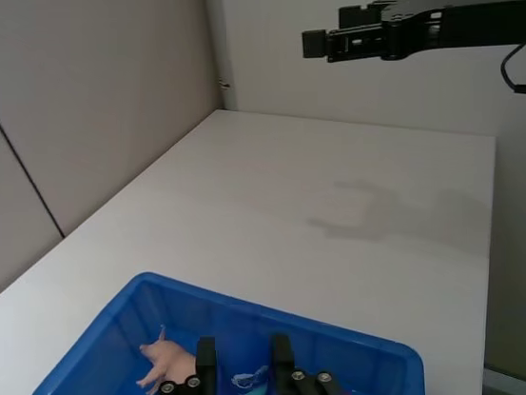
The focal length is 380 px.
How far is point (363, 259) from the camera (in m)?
0.420
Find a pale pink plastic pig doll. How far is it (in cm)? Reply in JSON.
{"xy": [174, 364], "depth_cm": 31.6}
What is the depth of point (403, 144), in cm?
59.8
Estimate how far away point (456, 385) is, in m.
0.304
